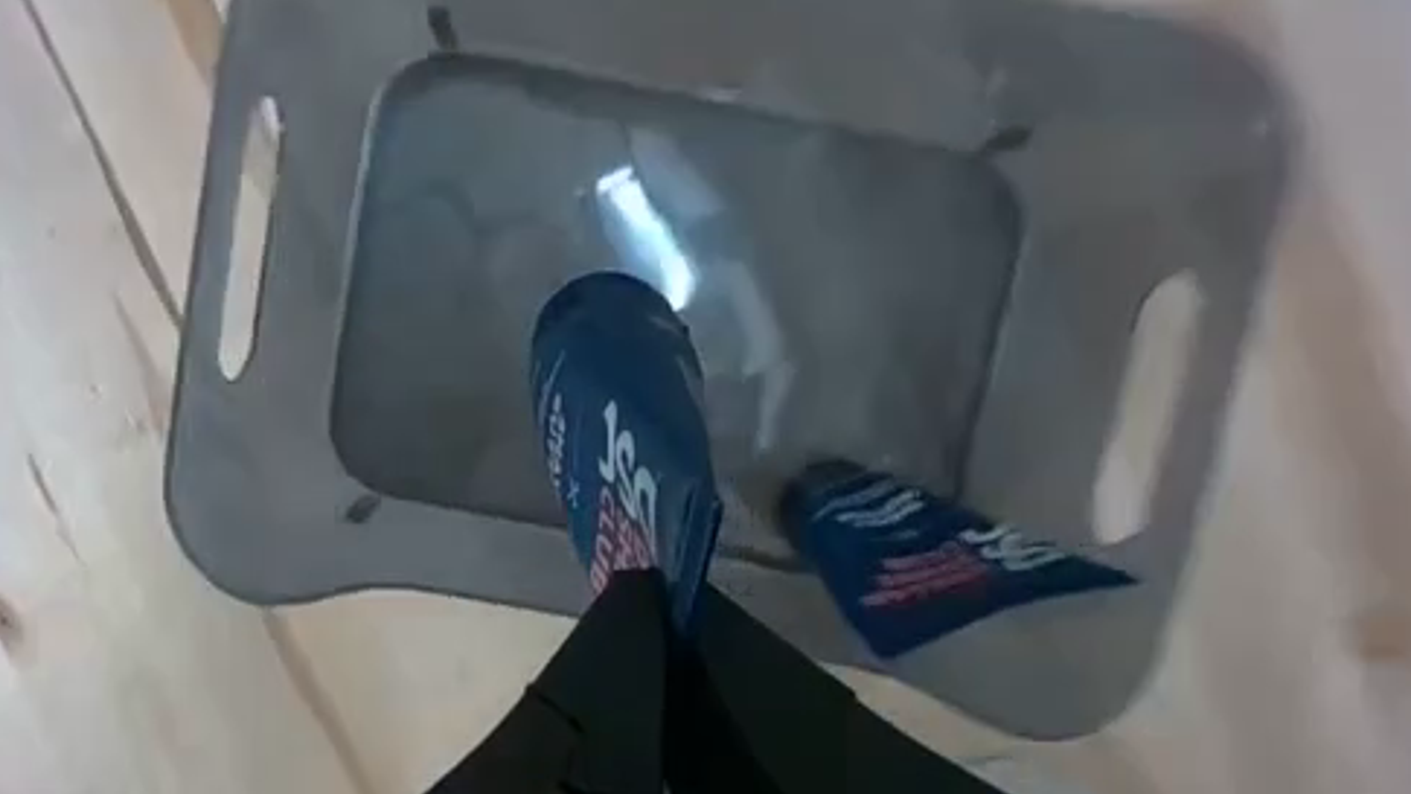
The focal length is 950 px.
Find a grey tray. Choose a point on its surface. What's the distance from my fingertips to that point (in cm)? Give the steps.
Where the fingertips would meet: at (663, 615), depth ~ 11.0 cm
Grey tray: at (938, 155), depth ~ 24.7 cm
Ahead = object depth - fingertip depth = 24.7 - 11.0 = 13.7 cm
Right of the fingertips ~ 8.5 cm
Down from the fingertips ~ -9.7 cm
Distance = sqrt(ahead**2 + right**2 + down**2) = sqrt(13.7**2 + 8.5**2 + (-9.7)**2) = 18.8 cm
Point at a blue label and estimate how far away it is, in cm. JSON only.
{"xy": [926, 568], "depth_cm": 18.1}
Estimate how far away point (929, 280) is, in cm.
25.1
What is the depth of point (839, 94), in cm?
24.6
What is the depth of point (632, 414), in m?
0.118
